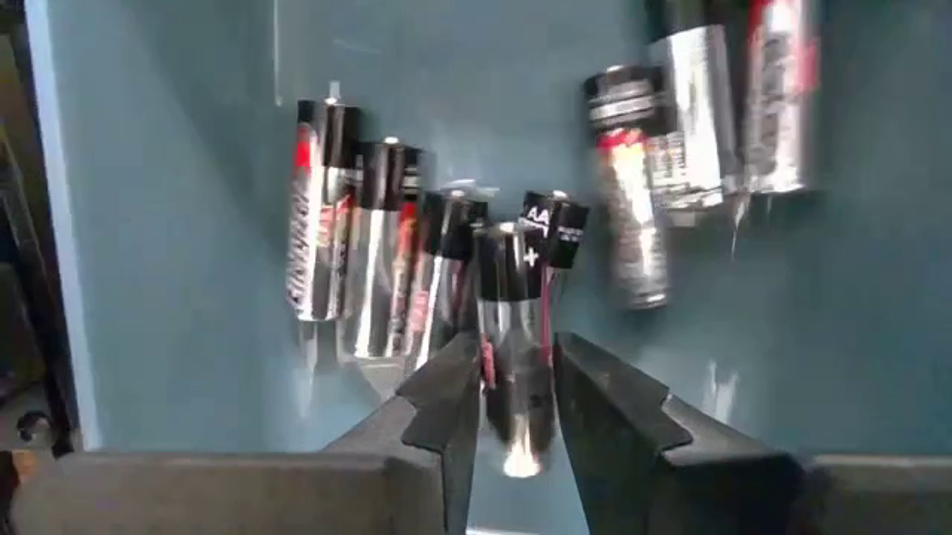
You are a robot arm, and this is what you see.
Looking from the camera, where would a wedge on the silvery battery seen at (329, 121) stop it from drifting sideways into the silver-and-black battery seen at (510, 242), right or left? right
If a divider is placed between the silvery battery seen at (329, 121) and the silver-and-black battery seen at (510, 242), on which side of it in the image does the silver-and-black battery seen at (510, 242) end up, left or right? right
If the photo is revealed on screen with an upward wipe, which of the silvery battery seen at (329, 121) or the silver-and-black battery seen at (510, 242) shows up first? the silver-and-black battery
